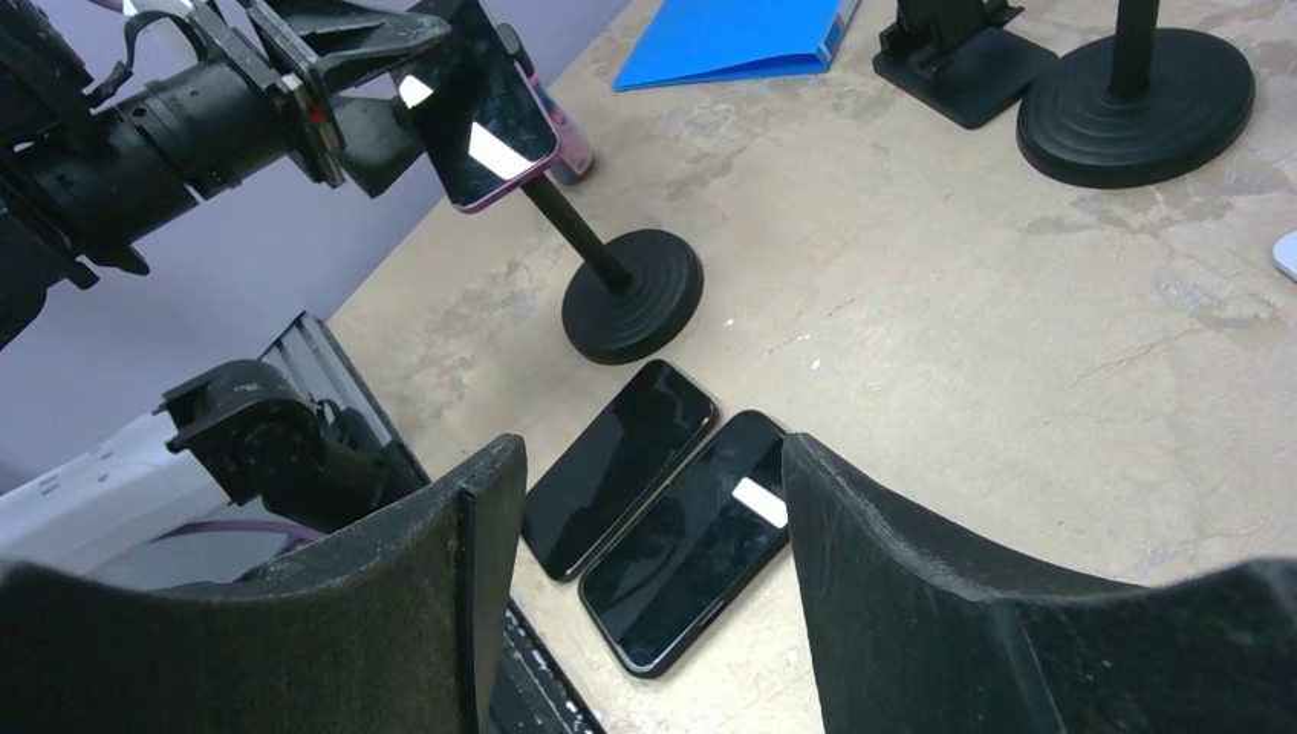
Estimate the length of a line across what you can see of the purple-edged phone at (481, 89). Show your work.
Real size ≈ 6.8 cm
Edges: (414, 125), (519, 70)
Size in pixels = √((519 - 414)² + (125 - 70)²) = 119 px
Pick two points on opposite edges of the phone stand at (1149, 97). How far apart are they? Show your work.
Real size ≈ 11.1 cm
Edges: (1061, 180), (1214, 37)
Size in pixels = √((1214 - 1061)² + (180 - 37)²) = 209 px
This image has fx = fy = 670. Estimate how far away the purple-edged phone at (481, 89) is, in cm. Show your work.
Depth = focal length · real size / size in pixels = 670 · 6.8 / 119 = 38.3 cm
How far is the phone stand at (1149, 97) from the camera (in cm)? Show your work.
Depth = focal length · real size / size in pixels = 670 · 11.1 / 209 = 35.6 cm
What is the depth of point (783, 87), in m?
0.537
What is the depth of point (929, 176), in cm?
42.7
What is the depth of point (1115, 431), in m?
0.307
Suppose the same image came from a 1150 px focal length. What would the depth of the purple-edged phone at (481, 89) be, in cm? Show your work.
Depth = focal length · real size / size in pixels = 1150 · 6.8 / 119 = 65.7 cm
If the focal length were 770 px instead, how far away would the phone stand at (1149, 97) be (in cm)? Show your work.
Depth = focal length · real size / size in pixels = 770 · 11.1 / 209 = 40.9 cm
